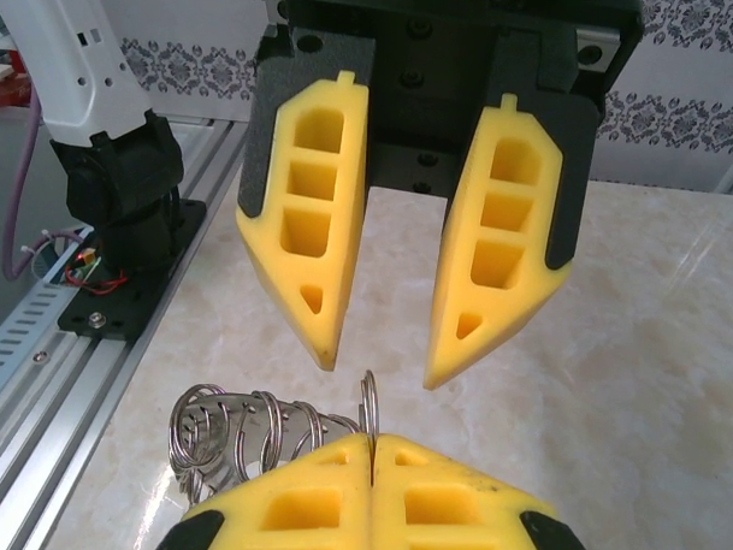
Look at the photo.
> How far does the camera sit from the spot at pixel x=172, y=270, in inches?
18.3 inches
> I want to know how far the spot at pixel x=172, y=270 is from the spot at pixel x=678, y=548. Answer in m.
0.470 meters
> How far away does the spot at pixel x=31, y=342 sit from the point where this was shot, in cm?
39.7 centimeters
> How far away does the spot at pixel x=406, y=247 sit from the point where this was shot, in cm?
52.4 centimeters
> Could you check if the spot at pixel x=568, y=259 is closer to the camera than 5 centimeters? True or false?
false
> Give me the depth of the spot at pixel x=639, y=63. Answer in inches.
24.2 inches
